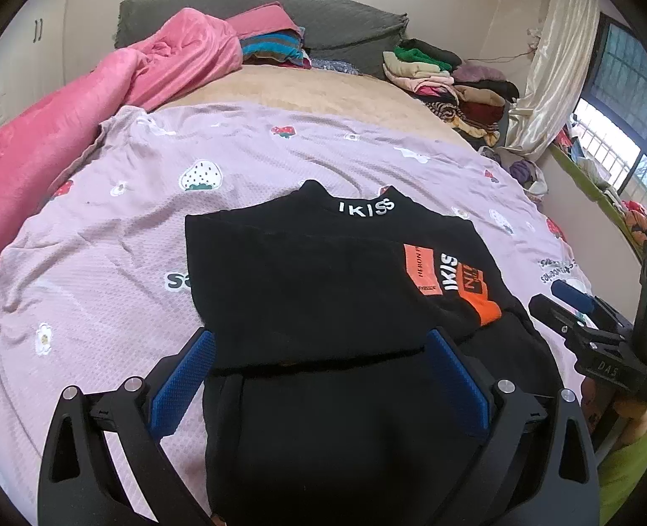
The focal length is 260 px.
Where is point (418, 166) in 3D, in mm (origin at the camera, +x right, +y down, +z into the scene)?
(207, -209, 506)

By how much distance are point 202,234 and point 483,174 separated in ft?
2.434

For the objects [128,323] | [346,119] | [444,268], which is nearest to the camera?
[128,323]

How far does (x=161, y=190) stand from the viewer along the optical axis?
282mm

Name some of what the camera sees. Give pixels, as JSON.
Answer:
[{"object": "lilac strawberry sheet", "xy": [88, 266]}]

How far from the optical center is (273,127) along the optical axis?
0.479 metres

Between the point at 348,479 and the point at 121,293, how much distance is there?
250mm

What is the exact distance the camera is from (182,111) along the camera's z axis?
1.465 ft

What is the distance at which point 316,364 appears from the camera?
197 mm

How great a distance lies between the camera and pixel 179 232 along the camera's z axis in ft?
0.816

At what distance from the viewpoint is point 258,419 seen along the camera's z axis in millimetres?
157

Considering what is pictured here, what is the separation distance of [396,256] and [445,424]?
18.3 centimetres

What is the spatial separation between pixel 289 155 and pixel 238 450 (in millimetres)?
413

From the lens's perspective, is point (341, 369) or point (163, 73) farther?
point (163, 73)

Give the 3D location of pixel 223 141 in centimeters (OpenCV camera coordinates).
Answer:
(-16.6, -20.2, 37.6)

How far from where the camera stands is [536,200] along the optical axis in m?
1.192

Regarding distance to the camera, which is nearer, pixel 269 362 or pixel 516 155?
pixel 269 362

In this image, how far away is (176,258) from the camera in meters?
0.231
